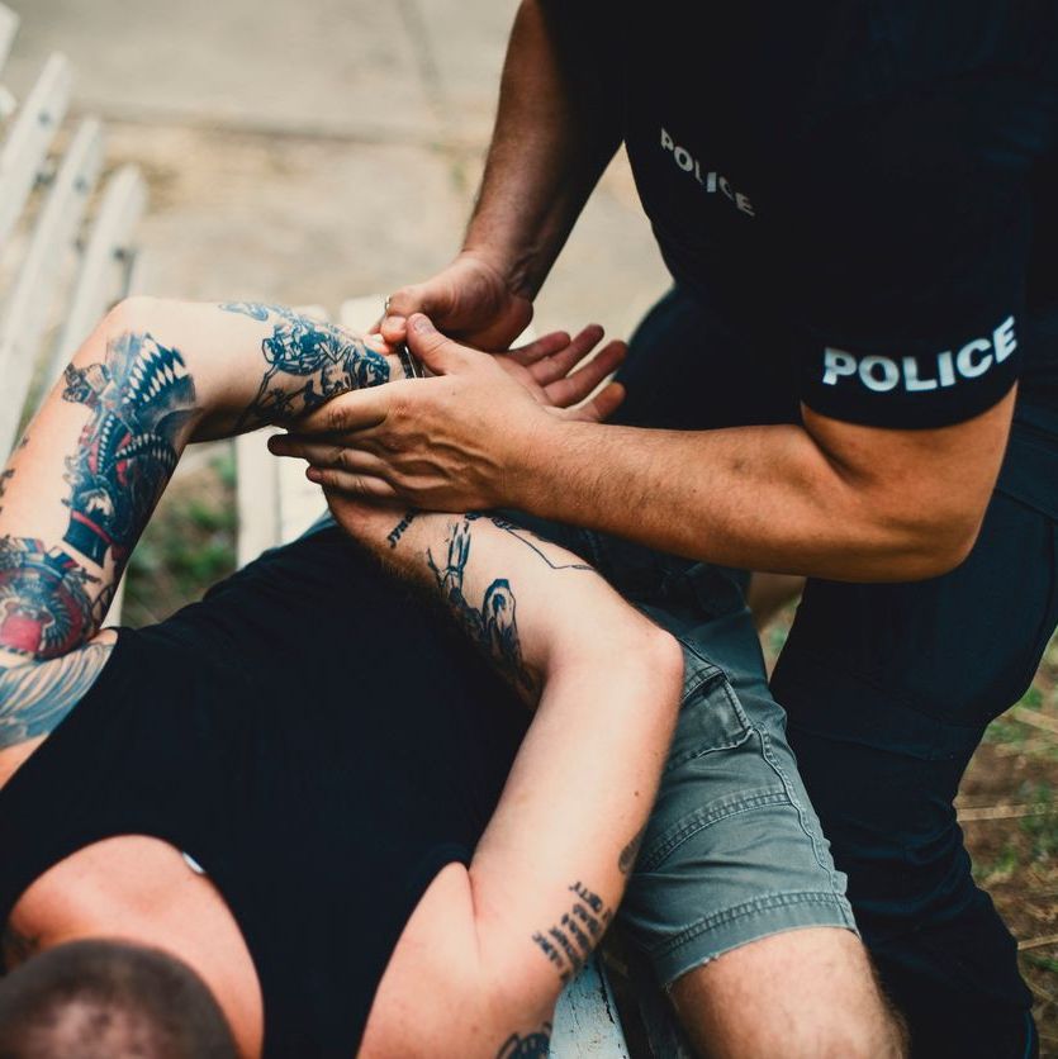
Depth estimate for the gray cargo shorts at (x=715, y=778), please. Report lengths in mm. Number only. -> 1178
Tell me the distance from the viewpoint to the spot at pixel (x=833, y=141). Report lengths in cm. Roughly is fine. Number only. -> 102
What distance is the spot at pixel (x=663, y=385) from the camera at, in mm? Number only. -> 1454
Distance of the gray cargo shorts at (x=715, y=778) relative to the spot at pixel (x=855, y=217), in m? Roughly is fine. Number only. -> 0.40
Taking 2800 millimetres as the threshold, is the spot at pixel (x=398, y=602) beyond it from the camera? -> Nope.
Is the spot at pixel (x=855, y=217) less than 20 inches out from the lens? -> Nope.
